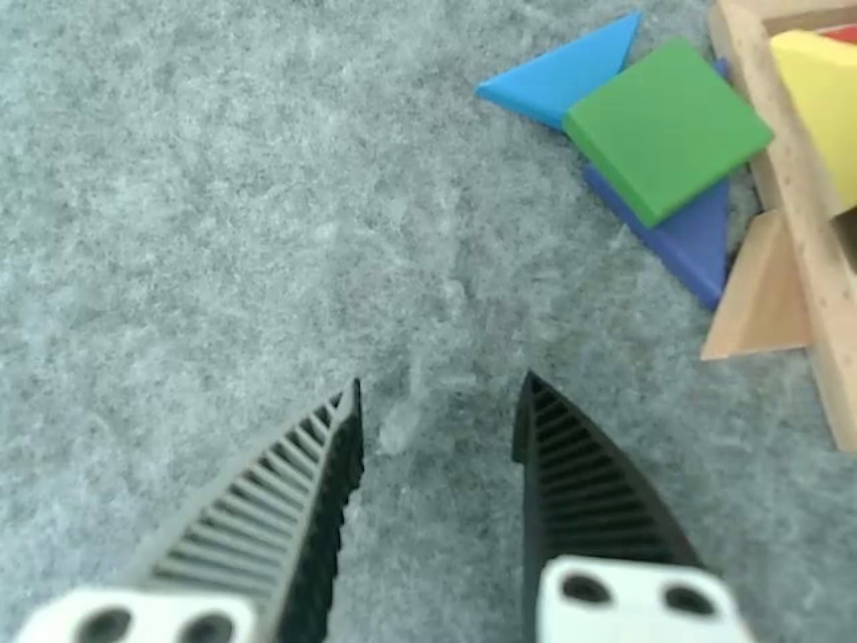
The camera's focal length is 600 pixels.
Q1. Set the gripper width for the green square: how wide is it? Round it. Tell me briefly.
A1. My estimate is 0.04 m.

Q2. how far between the plain wooden triangle @ <759, 318> and the light blue triangle @ <540, 90>
Round it. Tell me briefly.
A2. Around 0.08 m, point to point.

Q3. Estimate depth: the green square. Round it. Tell me briefly.
A3. Approximately 0.14 m.

Q4. Compute the depth of the light blue triangle @ <540, 90> in camera coordinates. Round it. Tell me briefly.
A4. I'd say 0.15 m.

Q5. What's the camera's distance to the plain wooden triangle @ <759, 318>? Round it. Tell me briefly.
A5. Somewhere near 0.14 m.

